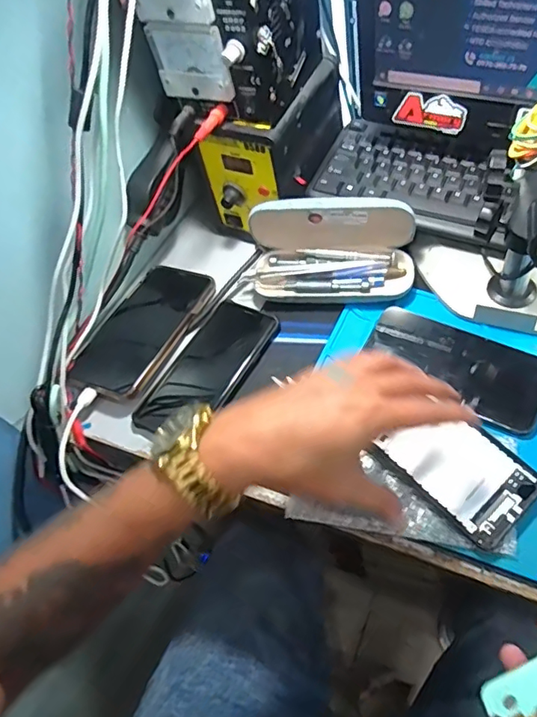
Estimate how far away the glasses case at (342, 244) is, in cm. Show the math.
Edge pixels: (248, 230), (415, 230)
Real size ≈ 16.4 cm
Apparent size = 415 - 248 = 167 px
Focal length ≈ 520 px
Distance = focal length × real size / apparent size = 520 × 16.4 / 167 = 51.1 cm
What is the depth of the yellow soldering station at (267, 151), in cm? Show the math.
Edge pixels: (329, 56), (226, 226)
Real size ≈ 21.2 cm
Apparent size = √((329 - 226)² + (226 - 56)²) = 199 px
Distance = focal length × real size / apparent size = 520 × 21.2 / 199 = 55.4 cm
